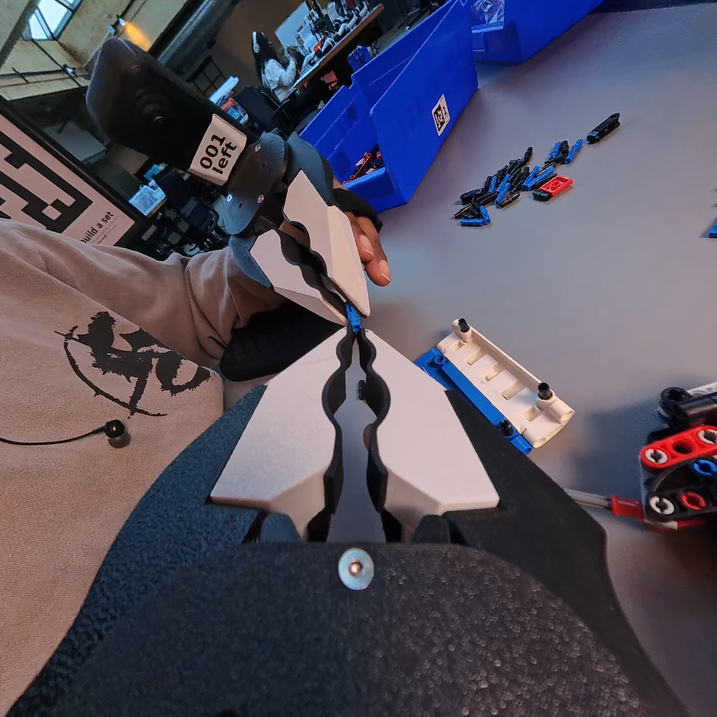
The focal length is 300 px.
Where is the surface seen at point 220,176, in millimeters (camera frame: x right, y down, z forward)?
(-99, -131, 216)

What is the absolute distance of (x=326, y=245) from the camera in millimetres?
164

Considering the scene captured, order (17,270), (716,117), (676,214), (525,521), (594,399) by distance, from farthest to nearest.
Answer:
(17,270) → (716,117) → (676,214) → (594,399) → (525,521)

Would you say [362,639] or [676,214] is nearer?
[362,639]

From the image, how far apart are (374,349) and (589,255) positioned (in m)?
0.171

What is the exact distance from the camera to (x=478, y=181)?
309mm

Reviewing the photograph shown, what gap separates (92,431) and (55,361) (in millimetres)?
69

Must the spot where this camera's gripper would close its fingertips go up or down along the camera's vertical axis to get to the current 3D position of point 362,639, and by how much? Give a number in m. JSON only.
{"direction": "down", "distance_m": 0.054}

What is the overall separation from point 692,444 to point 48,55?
8.152m

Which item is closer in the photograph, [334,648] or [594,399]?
[334,648]

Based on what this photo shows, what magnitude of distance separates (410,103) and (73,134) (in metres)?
7.109

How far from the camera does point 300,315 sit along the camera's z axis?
31.9 cm

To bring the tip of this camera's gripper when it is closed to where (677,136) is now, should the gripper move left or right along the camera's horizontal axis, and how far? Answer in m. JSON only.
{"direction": "right", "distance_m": 0.217}

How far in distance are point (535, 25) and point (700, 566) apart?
57.5 centimetres

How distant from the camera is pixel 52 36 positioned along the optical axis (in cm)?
465.7

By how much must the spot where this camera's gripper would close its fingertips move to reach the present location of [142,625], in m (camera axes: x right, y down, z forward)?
(-0.031, 0.053, -0.109)

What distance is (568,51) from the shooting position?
14.06 inches

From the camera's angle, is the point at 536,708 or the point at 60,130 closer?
the point at 536,708

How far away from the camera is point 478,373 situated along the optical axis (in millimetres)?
181

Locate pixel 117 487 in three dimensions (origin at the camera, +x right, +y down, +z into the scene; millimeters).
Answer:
(-175, 94, 219)

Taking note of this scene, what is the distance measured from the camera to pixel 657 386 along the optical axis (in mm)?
135

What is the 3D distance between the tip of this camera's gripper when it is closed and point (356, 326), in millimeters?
7

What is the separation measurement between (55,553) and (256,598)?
22.7 centimetres

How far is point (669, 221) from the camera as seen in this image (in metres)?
0.175

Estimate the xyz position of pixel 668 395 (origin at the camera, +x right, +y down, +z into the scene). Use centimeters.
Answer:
(11.4, 1.3, 11.0)

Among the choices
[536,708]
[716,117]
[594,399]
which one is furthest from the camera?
[716,117]

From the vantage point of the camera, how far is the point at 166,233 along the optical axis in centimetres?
349.2
